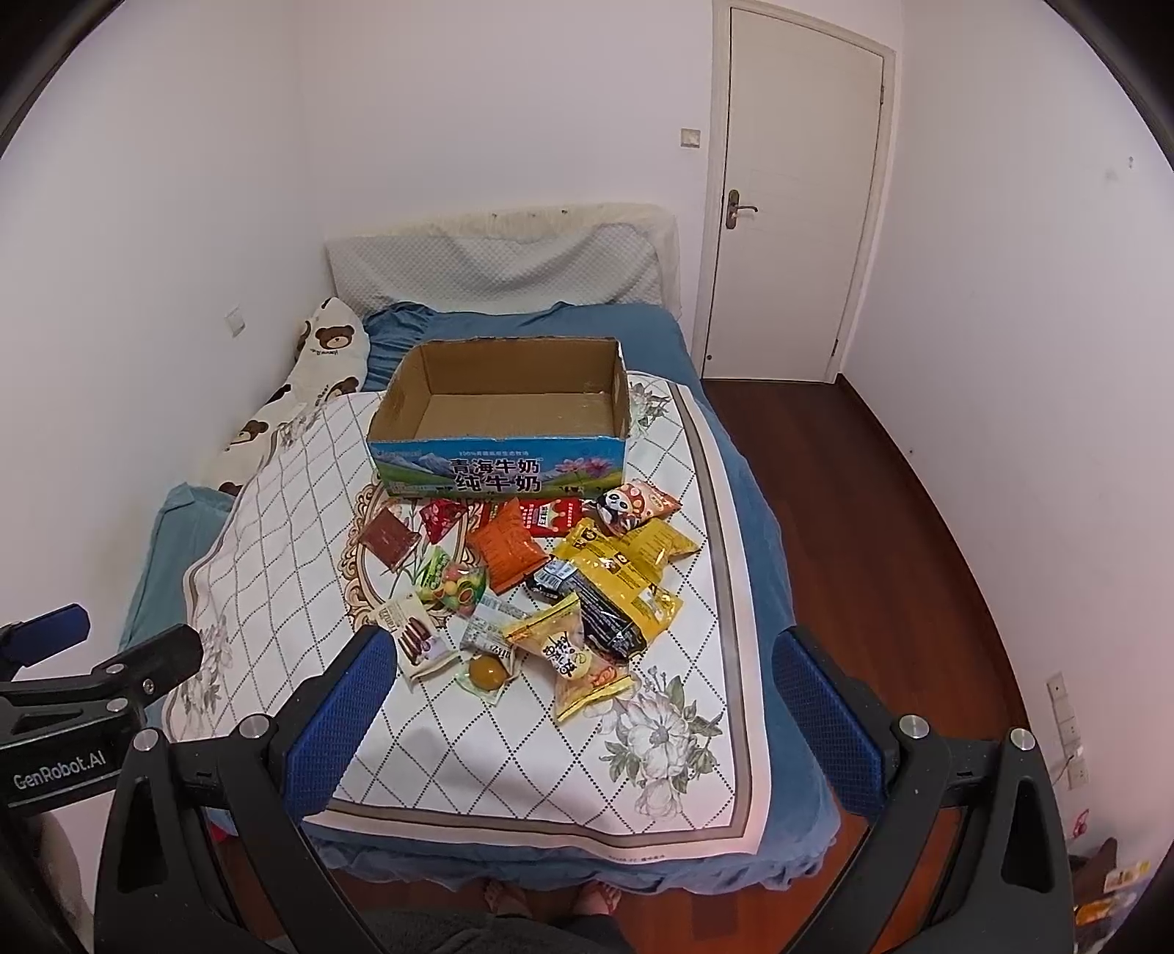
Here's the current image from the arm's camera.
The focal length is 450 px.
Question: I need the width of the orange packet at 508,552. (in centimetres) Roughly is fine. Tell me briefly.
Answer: The orange packet at 508,552 is roughly 7 cm across.

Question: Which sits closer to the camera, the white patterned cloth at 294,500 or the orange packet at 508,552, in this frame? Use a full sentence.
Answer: For the white patterned cloth at 294,500 versus the orange packet at 508,552, closer to the camera is the orange packet.

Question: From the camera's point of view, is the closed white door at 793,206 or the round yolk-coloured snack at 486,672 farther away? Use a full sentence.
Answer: Between the round yolk-coloured snack at 486,672 and the closed white door at 793,206, the more distant from the lens is the closed white door.

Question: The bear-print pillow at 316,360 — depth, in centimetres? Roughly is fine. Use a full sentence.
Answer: The estimated depth of the bear-print pillow at 316,360 from the camera is 144 cm.

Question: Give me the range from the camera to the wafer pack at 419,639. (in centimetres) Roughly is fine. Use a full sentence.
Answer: The range from the camera to the wafer pack at 419,639 is 49 cm.

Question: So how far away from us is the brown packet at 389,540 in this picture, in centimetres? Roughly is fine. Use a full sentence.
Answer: The brown packet at 389,540 appears at a camera distance of 58 cm.

